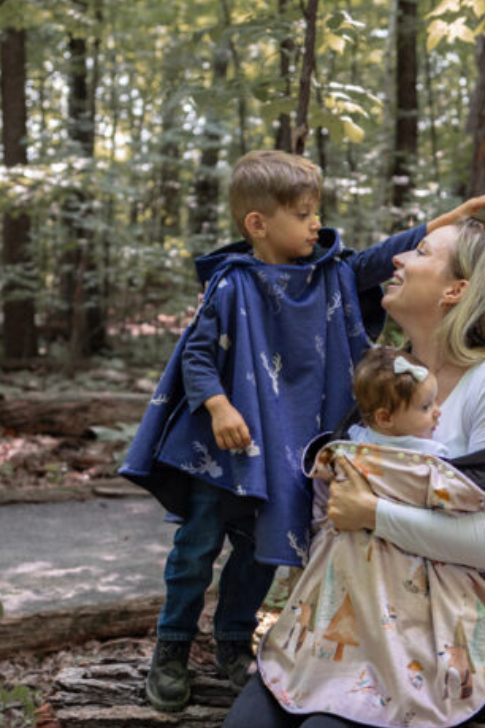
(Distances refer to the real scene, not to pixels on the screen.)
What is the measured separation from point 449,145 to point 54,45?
5.90 meters

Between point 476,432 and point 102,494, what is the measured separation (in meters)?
6.04

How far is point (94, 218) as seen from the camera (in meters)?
11.5

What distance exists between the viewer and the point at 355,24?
186 inches

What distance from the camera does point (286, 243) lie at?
3.26 metres

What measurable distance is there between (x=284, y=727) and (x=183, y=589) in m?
0.67

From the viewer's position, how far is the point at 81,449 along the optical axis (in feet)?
33.3

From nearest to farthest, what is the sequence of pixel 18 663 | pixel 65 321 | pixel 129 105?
pixel 18 663, pixel 65 321, pixel 129 105

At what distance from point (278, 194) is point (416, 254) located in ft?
1.41

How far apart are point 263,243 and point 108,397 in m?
7.55

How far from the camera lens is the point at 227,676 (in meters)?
3.33

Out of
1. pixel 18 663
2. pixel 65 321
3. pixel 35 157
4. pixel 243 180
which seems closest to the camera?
pixel 243 180

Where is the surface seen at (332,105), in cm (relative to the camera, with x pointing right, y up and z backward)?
(36, 103, -462)

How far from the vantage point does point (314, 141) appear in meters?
13.0

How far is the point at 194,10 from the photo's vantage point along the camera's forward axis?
16.4 metres

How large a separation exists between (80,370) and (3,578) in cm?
773

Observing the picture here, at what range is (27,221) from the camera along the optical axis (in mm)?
14561

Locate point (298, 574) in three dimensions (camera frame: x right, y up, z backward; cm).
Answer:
(16, -59, -310)

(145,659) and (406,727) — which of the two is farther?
(145,659)

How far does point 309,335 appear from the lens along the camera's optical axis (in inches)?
129

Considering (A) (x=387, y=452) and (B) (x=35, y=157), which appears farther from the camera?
(B) (x=35, y=157)

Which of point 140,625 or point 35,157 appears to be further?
point 35,157

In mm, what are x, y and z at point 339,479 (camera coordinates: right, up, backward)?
(248, -295, -2847)
